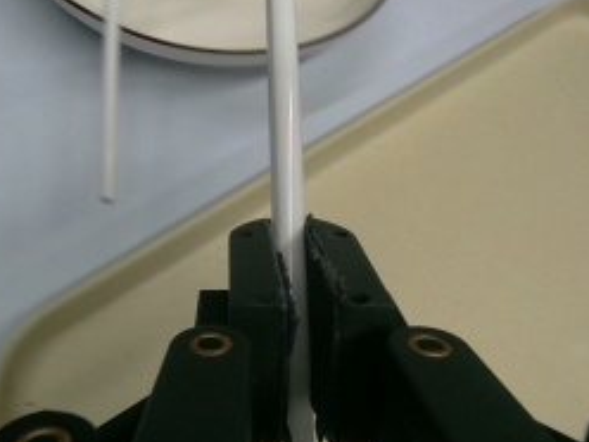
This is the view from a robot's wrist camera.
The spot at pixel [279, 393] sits 7.5 cm from the camera.
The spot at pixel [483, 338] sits 20.2 cm from the camera.
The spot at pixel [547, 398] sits 19.8 cm from the camera.
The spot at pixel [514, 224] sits 23.4 cm from the camera.
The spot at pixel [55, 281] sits 16.7 cm from the camera.
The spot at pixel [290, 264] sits 8.8 cm from the camera.
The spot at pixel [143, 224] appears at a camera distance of 18.7 cm.
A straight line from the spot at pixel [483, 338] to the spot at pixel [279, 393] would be 14.8 cm long.
